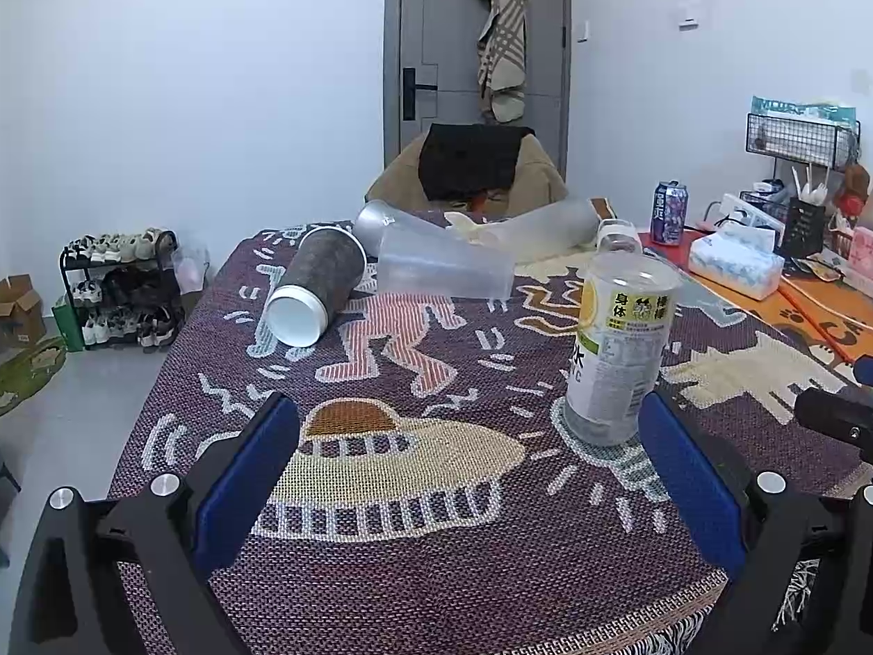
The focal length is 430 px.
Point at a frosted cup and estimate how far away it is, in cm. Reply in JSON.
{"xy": [415, 261], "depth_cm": 49.5}
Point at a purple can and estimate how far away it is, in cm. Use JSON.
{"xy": [669, 201], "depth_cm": 71.5}
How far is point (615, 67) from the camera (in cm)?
157.1
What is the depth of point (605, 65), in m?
1.64
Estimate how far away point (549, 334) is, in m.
0.44
